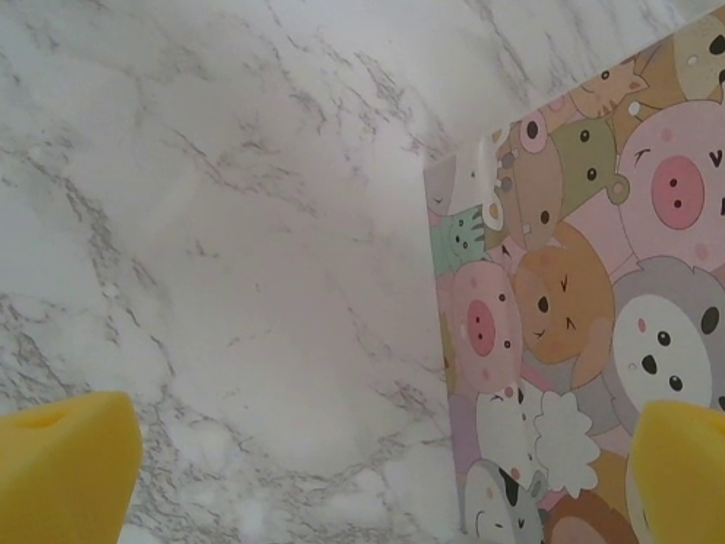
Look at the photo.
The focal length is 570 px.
The point at x=431, y=62 is at a depth of 363 mm.
The point at x=478, y=328 appears at a camera distance of 301 mm.
The depth at the point at x=683, y=63 is 199 mm.
The z-distance from the camera to the point at x=657, y=322 is 209 mm.
